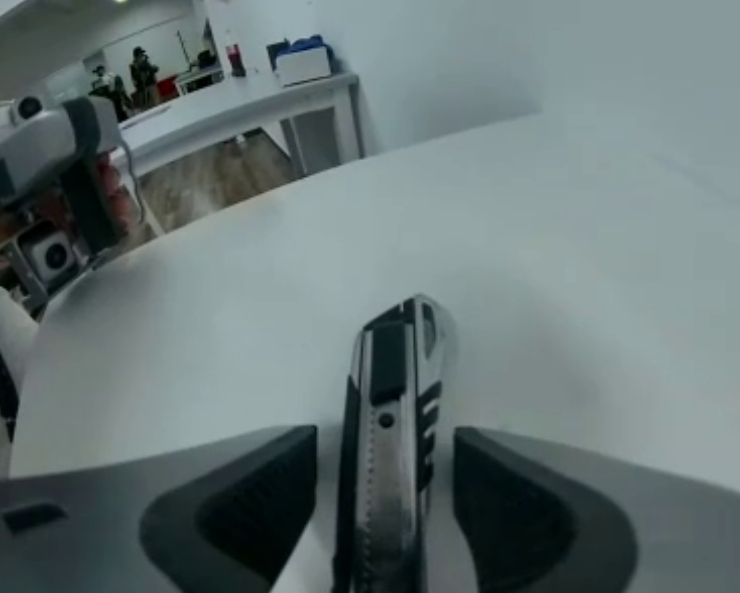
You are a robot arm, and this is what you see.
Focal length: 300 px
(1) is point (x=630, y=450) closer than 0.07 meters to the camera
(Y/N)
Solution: N
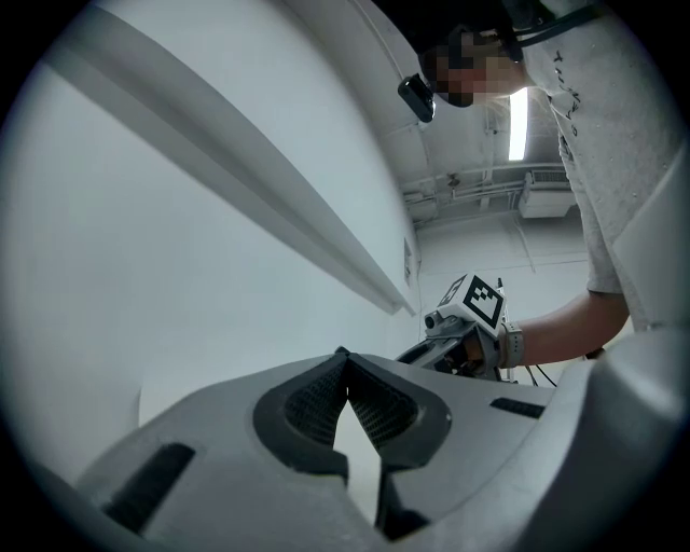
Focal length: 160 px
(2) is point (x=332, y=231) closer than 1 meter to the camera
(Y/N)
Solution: Y
